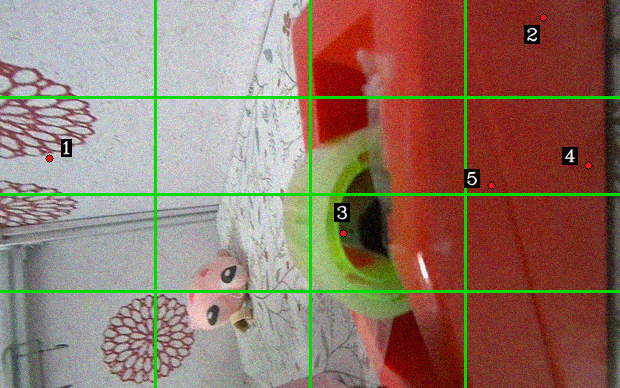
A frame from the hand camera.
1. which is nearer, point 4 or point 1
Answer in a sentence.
Checking point 4 against point 1, the one with less depth is point 4.
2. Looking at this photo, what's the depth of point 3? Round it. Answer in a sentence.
The camera's distance to point 3 comes out to 7 cm.
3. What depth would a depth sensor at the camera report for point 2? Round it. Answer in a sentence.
Looking through the camera, point 2 is about 6 cm away.
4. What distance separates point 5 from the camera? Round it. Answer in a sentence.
Point 5 has a depth from the camera of 6 cm.
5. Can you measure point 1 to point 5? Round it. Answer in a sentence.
In the real scene, point 1 and point 5 are separated by 66 cm, point to point.
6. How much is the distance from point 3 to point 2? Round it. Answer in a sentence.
Going straight from point 3 to point 2 covers 6 cm.
